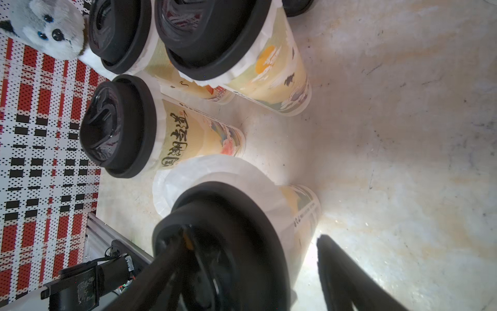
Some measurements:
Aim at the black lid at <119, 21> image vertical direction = up
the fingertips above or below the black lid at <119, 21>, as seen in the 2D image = below
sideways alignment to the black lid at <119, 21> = 118 mm left
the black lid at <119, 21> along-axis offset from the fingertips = 123 mm
